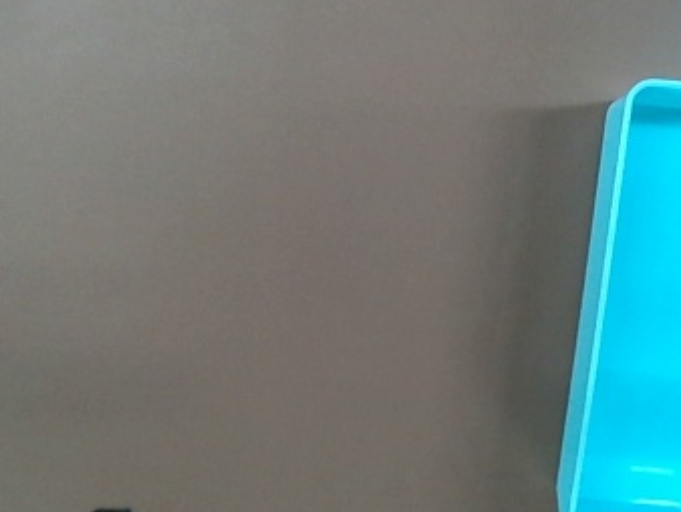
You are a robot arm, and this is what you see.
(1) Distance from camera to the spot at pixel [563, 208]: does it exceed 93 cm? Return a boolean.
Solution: false
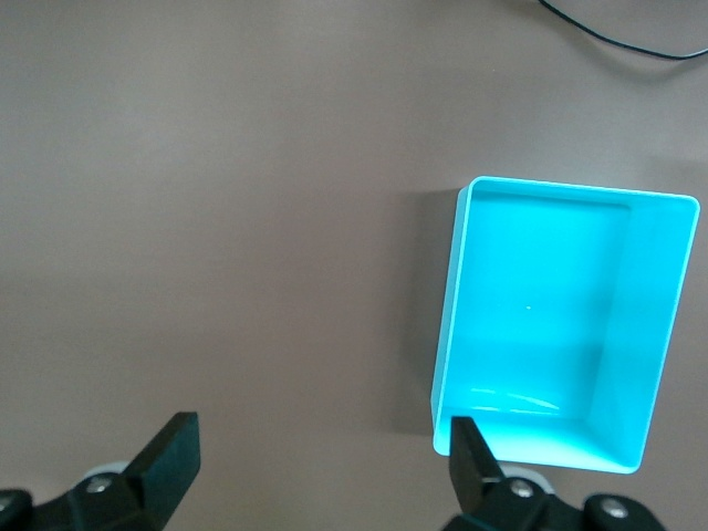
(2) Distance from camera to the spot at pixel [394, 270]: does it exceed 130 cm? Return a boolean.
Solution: false
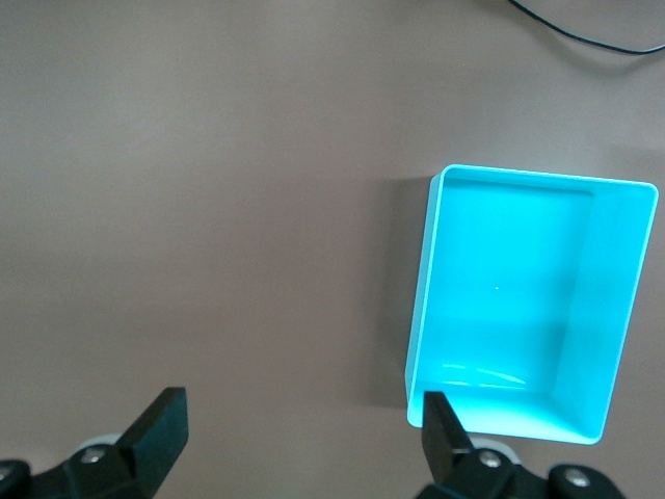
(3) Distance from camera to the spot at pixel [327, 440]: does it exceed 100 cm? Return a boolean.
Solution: false
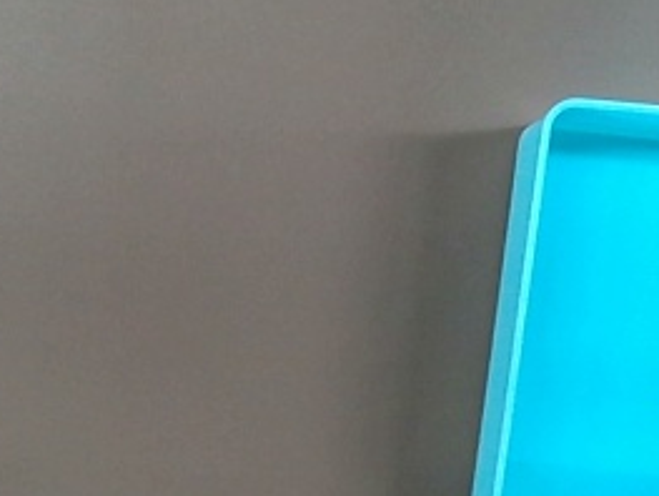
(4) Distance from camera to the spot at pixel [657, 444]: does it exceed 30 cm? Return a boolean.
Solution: true
